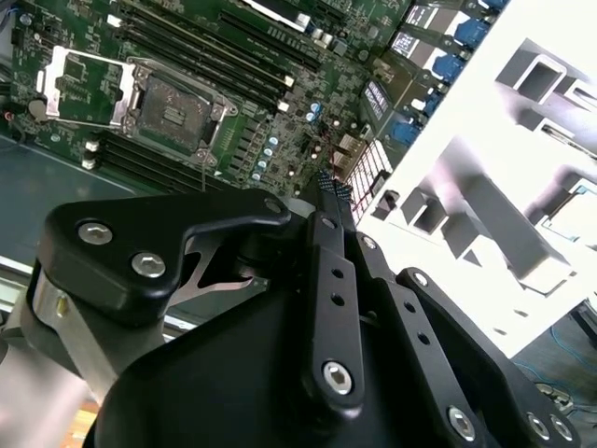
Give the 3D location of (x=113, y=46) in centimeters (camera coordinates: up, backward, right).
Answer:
(15.0, -31.1, -15.6)

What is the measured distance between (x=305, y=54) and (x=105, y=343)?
0.958 ft

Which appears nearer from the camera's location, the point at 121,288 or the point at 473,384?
the point at 121,288

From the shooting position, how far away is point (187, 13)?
29.6 centimetres

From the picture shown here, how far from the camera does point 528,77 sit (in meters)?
0.310

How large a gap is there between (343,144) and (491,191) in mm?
153

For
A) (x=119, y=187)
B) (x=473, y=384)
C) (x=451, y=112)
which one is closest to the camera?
(x=473, y=384)

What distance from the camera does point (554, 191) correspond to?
38.3cm

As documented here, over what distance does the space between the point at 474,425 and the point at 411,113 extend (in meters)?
0.190

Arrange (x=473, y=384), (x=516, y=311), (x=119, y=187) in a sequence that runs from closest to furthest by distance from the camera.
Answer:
(x=473, y=384) < (x=119, y=187) < (x=516, y=311)

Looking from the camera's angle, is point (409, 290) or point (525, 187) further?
point (525, 187)

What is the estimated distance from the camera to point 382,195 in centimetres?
21.1

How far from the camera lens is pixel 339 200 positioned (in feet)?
0.487

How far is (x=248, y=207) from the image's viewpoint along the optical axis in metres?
0.107

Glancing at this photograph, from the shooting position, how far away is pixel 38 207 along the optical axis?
30.4cm

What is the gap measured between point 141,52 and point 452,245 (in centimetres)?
35.7

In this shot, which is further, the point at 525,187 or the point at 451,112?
the point at 525,187

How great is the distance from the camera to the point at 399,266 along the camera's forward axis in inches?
17.70

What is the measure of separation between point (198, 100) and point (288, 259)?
10.36 inches

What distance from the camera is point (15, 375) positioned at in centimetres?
38.2

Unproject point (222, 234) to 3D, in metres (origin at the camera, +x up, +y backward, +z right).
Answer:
(-0.003, -0.097, -0.019)

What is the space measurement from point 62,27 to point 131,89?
72 mm

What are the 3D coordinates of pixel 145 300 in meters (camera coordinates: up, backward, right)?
(-0.014, -0.068, -0.028)
